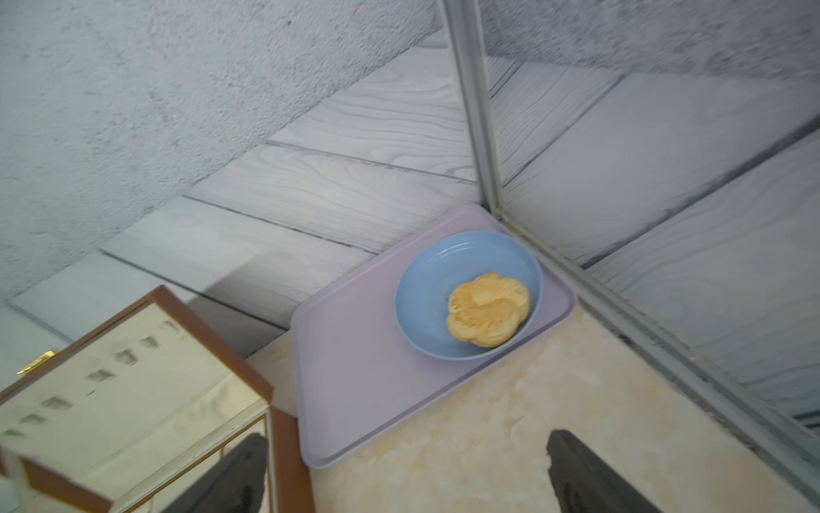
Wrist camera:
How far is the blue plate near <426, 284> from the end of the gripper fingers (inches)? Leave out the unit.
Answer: 13.2
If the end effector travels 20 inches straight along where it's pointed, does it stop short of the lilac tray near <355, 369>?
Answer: no
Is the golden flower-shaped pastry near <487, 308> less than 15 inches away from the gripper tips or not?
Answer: yes
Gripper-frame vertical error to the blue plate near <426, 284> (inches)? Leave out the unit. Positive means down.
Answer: 4.6
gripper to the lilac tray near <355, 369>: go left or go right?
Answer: left
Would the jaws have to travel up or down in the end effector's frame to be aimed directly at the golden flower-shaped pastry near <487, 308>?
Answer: down
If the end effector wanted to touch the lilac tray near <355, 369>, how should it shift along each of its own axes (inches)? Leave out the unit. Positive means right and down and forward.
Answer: [-2.8, 7.8, 9.2]
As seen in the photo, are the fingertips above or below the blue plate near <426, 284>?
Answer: below
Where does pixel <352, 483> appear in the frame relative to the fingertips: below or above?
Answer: below
